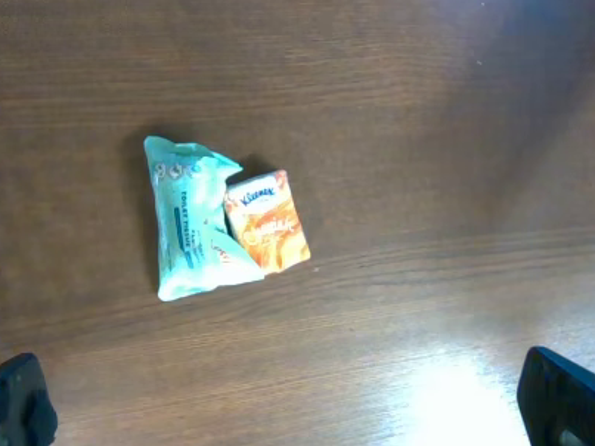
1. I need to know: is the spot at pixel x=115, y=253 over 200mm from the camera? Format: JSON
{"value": true}
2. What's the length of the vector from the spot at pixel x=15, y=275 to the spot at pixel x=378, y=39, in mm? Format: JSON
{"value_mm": 358}
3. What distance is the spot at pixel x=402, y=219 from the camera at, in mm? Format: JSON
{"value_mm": 436}
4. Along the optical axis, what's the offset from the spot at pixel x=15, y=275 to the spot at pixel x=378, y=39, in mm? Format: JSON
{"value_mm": 56}
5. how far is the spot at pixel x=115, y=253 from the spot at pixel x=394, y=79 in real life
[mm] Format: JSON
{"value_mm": 282}
